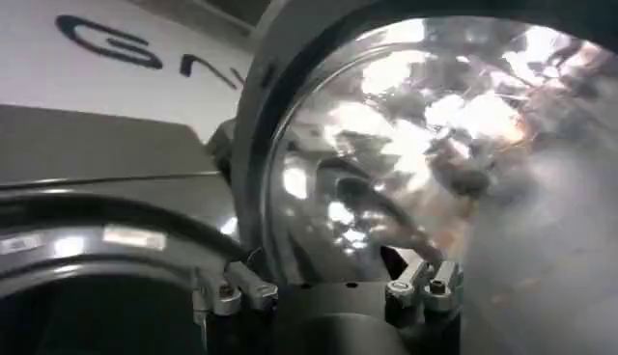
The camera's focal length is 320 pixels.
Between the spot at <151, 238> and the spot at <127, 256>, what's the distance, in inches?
1.3 in
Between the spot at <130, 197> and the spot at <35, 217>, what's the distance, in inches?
4.0 in
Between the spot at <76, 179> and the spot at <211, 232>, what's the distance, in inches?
7.1 in
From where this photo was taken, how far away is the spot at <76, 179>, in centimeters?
40.2 cm
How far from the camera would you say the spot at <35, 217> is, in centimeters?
33.7 cm
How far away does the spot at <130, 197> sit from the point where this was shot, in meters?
0.418 m
